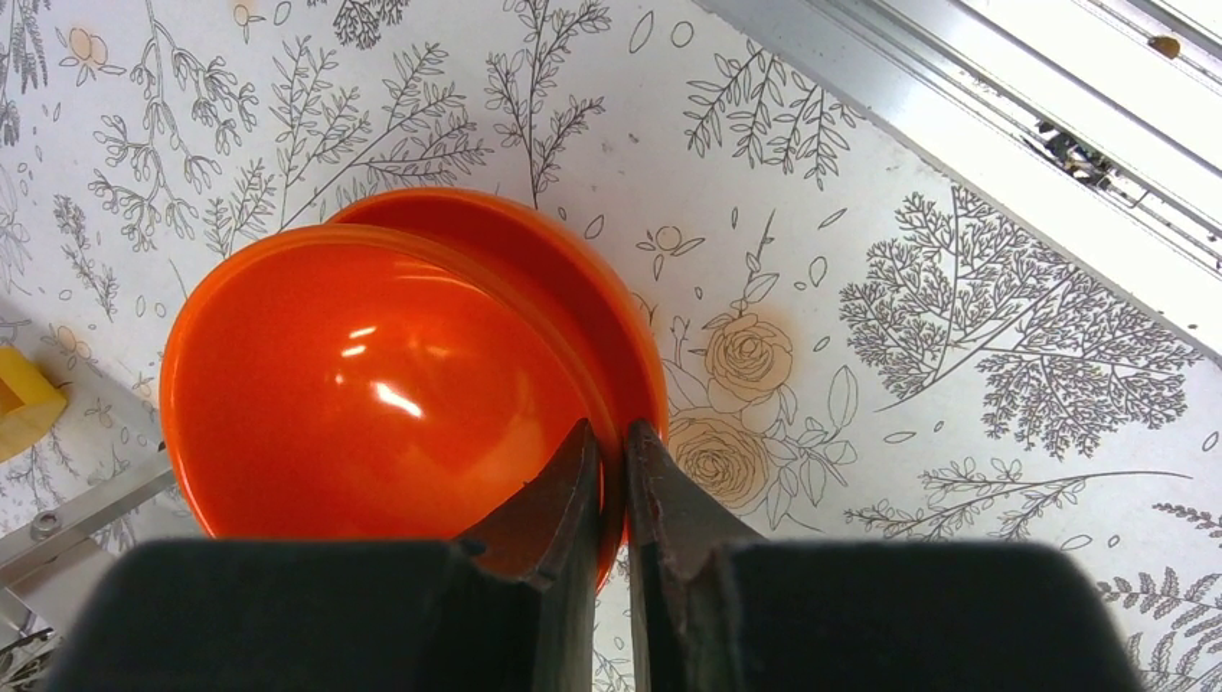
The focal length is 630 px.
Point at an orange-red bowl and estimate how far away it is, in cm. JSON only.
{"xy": [401, 345], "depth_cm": 16.6}
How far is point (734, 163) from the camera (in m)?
0.174
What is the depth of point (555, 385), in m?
0.164
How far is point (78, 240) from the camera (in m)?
0.264
